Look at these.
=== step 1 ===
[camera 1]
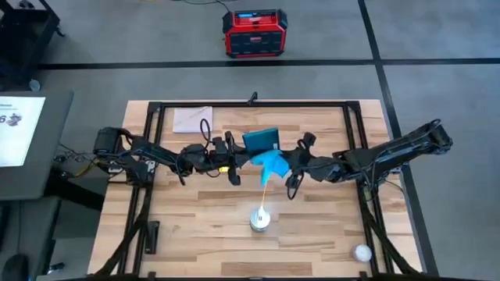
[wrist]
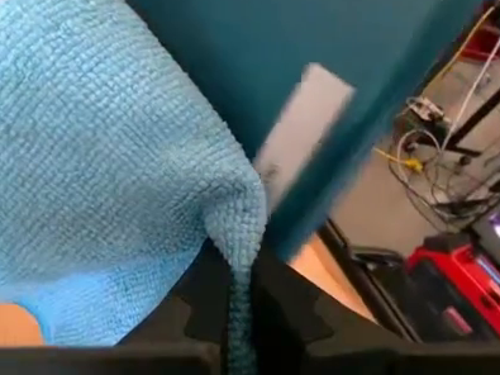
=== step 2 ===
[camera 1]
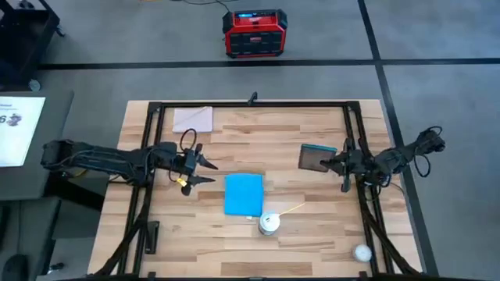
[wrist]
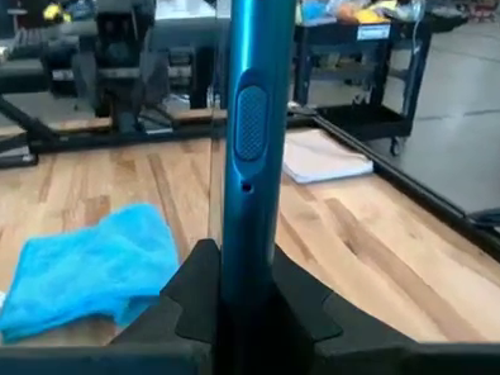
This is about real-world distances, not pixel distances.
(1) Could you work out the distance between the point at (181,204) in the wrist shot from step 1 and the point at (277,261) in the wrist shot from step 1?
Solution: 1 inch
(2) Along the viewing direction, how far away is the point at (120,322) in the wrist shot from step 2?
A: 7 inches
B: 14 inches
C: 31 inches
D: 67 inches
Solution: B: 14 inches
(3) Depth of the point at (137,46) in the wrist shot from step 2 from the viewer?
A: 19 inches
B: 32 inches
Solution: A: 19 inches
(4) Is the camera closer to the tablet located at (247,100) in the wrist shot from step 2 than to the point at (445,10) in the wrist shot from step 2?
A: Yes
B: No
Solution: A: Yes
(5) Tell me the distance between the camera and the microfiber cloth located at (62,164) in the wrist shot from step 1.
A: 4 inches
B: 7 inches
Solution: A: 4 inches
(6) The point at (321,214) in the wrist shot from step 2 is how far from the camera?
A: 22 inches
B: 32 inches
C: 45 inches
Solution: A: 22 inches
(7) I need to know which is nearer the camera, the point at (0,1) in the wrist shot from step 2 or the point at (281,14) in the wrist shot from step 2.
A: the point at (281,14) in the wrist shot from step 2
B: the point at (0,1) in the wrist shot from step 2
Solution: A: the point at (281,14) in the wrist shot from step 2
